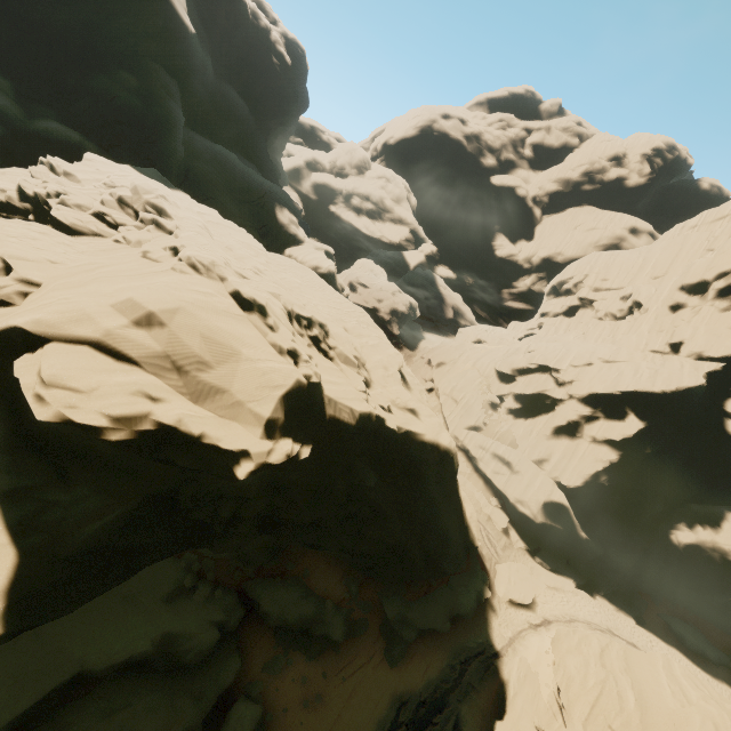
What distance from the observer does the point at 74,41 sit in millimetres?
28797

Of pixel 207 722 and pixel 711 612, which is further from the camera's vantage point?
pixel 711 612

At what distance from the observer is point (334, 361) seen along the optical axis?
768 inches

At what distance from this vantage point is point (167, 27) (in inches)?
1308

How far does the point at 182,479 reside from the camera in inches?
423

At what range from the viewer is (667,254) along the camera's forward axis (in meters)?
50.5

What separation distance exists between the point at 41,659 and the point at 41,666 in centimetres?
25

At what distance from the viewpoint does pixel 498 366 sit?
148 feet

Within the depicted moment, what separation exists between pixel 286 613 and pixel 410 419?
12.3 metres

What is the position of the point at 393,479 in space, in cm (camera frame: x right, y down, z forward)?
(157, 638, 2053)

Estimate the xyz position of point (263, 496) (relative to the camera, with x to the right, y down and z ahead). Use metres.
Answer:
(-4.06, 5.20, 14.53)

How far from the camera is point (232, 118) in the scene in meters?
45.2

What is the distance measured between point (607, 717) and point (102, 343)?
2611 centimetres

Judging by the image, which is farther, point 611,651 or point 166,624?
point 611,651

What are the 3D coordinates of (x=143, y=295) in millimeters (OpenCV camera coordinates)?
(-6705, -2120, 11031)

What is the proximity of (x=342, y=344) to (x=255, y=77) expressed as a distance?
4823 centimetres

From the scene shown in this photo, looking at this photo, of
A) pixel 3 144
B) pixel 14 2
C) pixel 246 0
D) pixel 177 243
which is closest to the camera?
pixel 177 243

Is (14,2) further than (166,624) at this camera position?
Yes

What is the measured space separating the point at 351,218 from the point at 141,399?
7552cm

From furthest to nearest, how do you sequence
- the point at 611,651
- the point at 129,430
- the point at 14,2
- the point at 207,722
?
the point at 14,2
the point at 611,651
the point at 207,722
the point at 129,430

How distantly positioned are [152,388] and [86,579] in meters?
4.68

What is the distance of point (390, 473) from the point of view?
20359 millimetres

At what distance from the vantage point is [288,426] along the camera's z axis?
42.1 feet
